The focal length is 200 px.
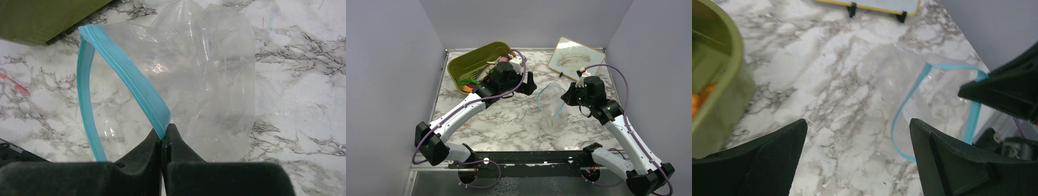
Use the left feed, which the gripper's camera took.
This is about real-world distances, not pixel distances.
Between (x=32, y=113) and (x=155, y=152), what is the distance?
1.816 feet

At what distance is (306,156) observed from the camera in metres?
0.29

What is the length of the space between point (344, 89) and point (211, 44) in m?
0.21

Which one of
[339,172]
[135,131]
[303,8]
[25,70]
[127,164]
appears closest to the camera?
[127,164]

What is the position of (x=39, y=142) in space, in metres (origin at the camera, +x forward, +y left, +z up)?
(0.500, 0.338, -0.113)

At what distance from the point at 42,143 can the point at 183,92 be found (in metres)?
0.39

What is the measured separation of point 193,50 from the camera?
1.207ft

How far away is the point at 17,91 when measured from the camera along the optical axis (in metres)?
0.54

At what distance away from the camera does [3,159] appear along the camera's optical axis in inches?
20.32

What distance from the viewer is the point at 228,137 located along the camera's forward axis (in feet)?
1.10

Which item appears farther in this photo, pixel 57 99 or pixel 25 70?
pixel 25 70

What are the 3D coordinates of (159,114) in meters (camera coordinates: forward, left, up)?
(0.120, 0.008, -0.010)

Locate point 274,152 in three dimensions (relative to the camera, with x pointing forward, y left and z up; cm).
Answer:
(30.6, -16.0, -8.5)

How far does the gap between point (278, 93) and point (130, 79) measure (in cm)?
26.9

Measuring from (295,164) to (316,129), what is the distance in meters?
0.06

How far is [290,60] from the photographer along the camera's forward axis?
306 mm

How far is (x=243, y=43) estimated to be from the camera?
0.33 metres

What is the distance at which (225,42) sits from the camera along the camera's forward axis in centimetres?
34.8

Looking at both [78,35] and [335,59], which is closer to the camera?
[335,59]

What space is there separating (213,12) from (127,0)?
0.19m

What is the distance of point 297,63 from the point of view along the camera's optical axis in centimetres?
30.2

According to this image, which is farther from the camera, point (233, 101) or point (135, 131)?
point (135, 131)

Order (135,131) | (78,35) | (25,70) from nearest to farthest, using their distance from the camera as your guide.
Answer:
(135,131), (78,35), (25,70)
